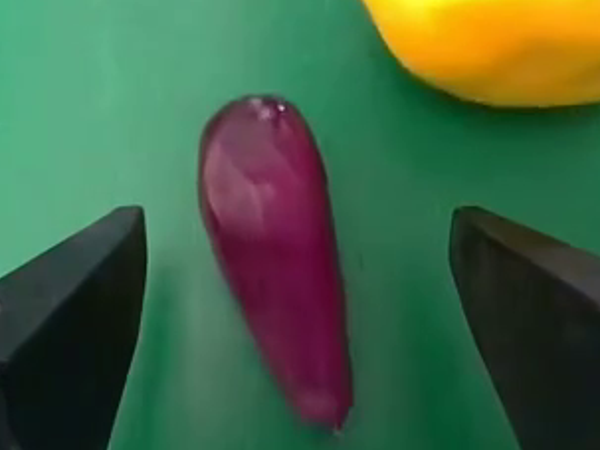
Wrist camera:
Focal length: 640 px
Input: Would the vegetable at 278,250 go between two walls 1 cm apart?
Output: No.
Input: What does the vegetable at 278,250 measure lengthwise? Measure in cm.
Output: 5.6 cm.
Input: Can you tell how far the vegetable at 278,250 is from the camera? Measure in cm.
Output: 10.9 cm.
